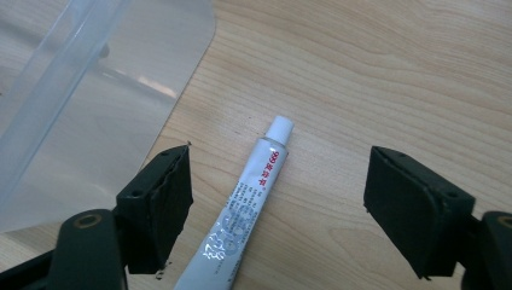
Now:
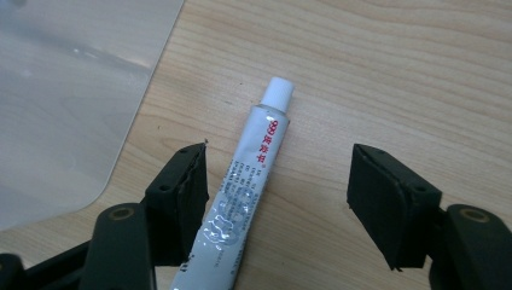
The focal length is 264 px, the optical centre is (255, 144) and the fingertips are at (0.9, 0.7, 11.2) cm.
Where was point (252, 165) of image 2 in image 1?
[254, 187]
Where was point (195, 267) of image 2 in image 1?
[195, 274]
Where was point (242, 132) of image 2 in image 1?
[247, 158]
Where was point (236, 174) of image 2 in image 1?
[240, 194]
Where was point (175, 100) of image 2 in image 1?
[192, 127]
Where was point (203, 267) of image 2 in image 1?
[204, 274]
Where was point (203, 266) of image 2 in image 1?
[204, 273]
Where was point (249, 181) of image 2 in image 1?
[251, 201]
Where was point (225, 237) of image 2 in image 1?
[226, 248]
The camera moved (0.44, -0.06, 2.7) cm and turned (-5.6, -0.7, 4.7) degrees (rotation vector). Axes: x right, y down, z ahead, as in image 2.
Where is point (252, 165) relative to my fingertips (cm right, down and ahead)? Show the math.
In image 1: (254, 187)
Lens distortion: small
With the camera's turn undone = (254, 187) rotated by (5.6, 0.7, -4.7) degrees = (260, 161)
Parallax in x = 260 - 252 = 8 px, too small to triangulate
Depth ≈ 13.3 cm
Right of the camera = (x - centre x) * depth / focal length = (252 - 255) * 13.3 / 264 = -0.2 cm
Down from the camera = (y - centre y) * depth / focal length = (165 - 144) * 13.3 / 264 = 1.1 cm
From the fingertips = (right, down, depth) - fingertips = (-0.2, 1.1, 13.3) - (0.9, 0.7, 11.2) = (-1.1, 0.4, 2.1) cm
Between the fingers? no
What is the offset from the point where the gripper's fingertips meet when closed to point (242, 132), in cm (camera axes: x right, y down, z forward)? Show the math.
In image 1: (247, 158)
Lens distortion: small
With the camera's turn undone = (247, 158) rotated by (5.6, 0.7, -4.7) degrees = (250, 133)
Parallax in x = 250 - 242 = 8 px, too small to triangulate
Depth ≈ 13.8 cm
Right of the camera = (x - centre x) * depth / focal length = (242 - 255) * 13.8 / 264 = -0.7 cm
Down from the camera = (y - centre y) * depth / focal length = (132 - 144) * 13.8 / 264 = -0.6 cm
From the fingertips = (right, down, depth) - fingertips = (-0.7, -0.6, 13.8) - (0.9, 0.7, 11.2) = (-1.6, -1.3, 2.6) cm
Between the fingers? no
